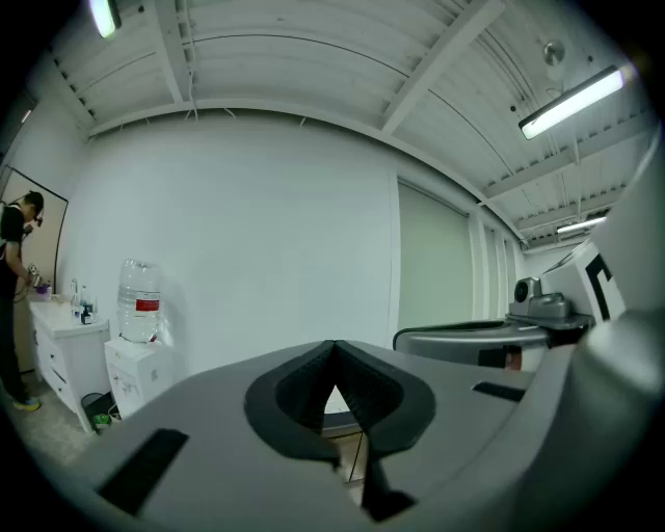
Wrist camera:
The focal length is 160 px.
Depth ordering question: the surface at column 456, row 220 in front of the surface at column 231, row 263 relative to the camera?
no
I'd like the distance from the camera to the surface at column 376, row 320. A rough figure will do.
1.1 metres
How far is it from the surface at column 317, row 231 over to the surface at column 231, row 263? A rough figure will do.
0.6 metres
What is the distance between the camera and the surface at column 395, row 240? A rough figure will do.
1.3 metres
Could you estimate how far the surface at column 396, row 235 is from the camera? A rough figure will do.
1.3 metres
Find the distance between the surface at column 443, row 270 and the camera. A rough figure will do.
1.7 metres
